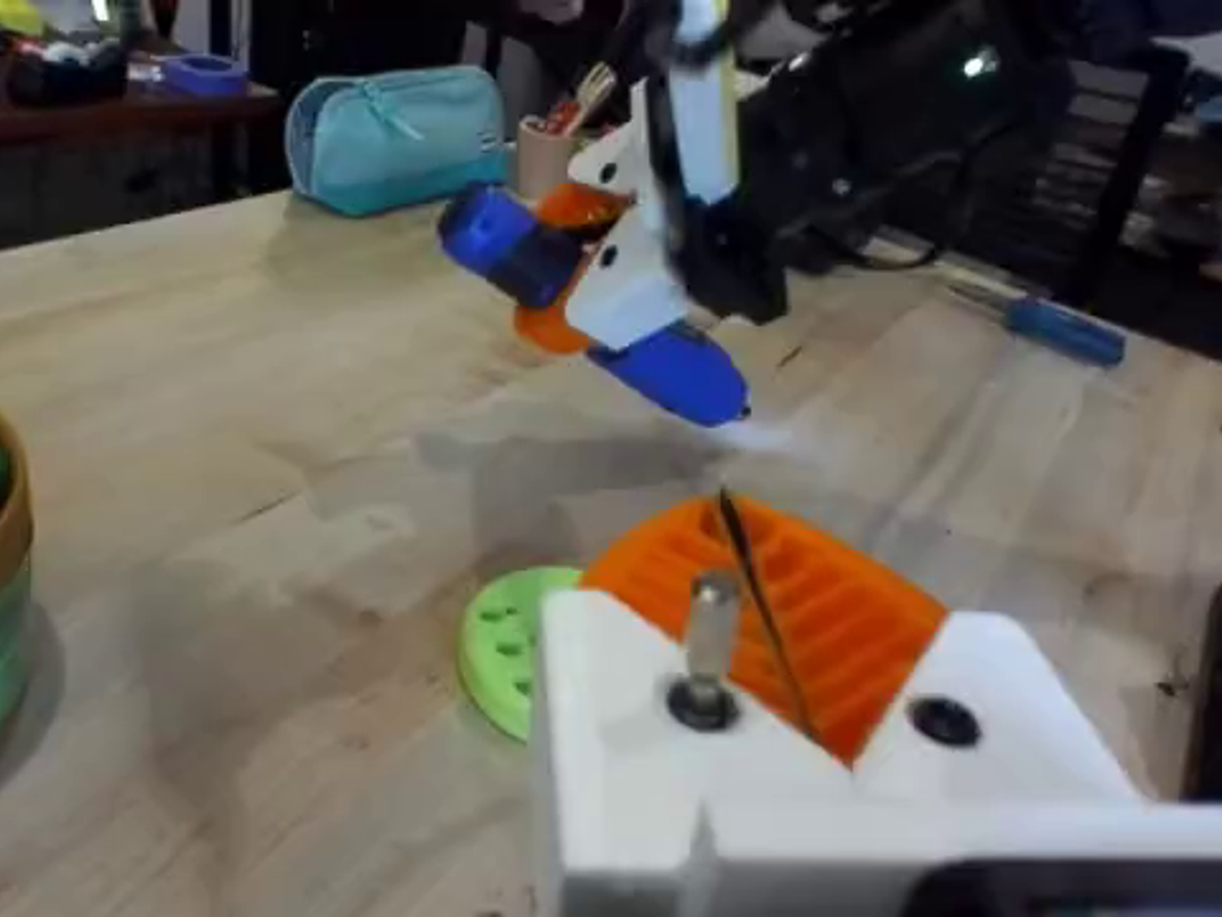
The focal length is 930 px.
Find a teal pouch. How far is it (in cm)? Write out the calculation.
Location: (398, 136)
Opposite edges: (391, 73), (404, 207)
Apparent size = √((404 − 391)² + (207 − 73)²) = 135 px
Physical size ≈ 11.0 cm
Distance from the camera = focal length × physical size / apparent size = 930 × 11.0 / 135 = 75.8 cm
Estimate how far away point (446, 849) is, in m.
0.311
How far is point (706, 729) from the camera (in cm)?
10.6
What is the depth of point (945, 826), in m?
0.079
